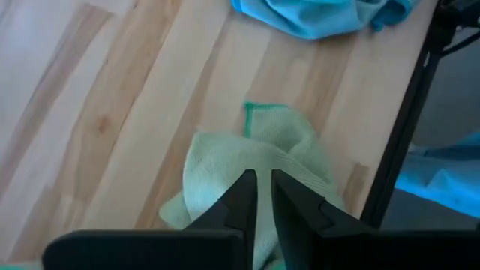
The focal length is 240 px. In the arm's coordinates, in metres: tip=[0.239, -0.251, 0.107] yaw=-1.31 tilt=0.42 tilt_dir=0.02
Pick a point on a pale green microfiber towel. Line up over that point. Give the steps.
Pale green microfiber towel: at (226, 160)
Spot straight below the gripper: (240, 166)
Error right in the image: about -0.014 m
Error up in the image: about 0.006 m
Image right, in the arm's axes = (cos(yaw), sin(yaw)) = (cos(-1.31), sin(-1.31)) = (0.258, -0.966)
Image up, in the arm's axes = (-sin(yaw), cos(yaw)) = (0.966, 0.258)
Move = error right * image right + error up * image up = -0.014 * (0.258, -0.966) + 0.006 * (0.966, 0.258) = (0.002, 0.015) m
Goal = tip + move = (0.239, -0.251) + (0.002, 0.015) = (0.241, -0.236) m
Length of the move = sqrt(0.002^2 + 0.015^2) = 0.015 m
Lined up already (within 0.02 m)? 0.015 < 0.02, so yes
